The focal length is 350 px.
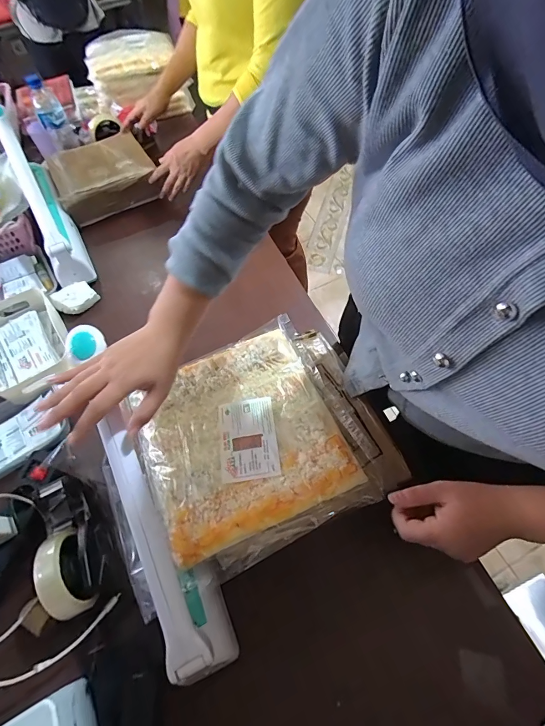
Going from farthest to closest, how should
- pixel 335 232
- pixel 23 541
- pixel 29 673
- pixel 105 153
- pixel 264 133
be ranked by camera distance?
1. pixel 335 232
2. pixel 105 153
3. pixel 23 541
4. pixel 29 673
5. pixel 264 133

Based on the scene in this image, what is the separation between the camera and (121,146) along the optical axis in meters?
0.890

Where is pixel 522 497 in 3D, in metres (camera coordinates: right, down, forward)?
(0.246, 0.133, 0.378)

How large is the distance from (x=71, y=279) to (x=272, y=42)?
1.959ft

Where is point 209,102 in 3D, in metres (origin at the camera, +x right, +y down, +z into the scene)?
(-0.153, -0.625, 0.786)

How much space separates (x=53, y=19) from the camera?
1.754 metres

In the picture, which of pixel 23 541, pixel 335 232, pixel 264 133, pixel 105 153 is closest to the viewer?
pixel 264 133

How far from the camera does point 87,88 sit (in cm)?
108.2

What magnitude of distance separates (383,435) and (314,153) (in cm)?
34.7

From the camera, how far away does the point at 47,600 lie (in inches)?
16.09

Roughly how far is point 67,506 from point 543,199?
582mm

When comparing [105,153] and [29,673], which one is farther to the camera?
[105,153]

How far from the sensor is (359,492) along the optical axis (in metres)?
0.431

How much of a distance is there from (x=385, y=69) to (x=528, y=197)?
0.102m

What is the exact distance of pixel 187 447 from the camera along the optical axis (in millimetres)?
463

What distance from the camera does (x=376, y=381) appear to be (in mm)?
462

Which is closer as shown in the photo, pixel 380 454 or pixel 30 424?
pixel 380 454

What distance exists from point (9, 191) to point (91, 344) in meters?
0.578

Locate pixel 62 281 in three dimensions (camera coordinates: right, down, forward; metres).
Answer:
(-0.444, -0.172, 0.692)

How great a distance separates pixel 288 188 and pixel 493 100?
20.2cm

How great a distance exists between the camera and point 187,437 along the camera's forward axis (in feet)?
1.544

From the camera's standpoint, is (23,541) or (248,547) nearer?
(248,547)

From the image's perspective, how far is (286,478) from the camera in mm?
433
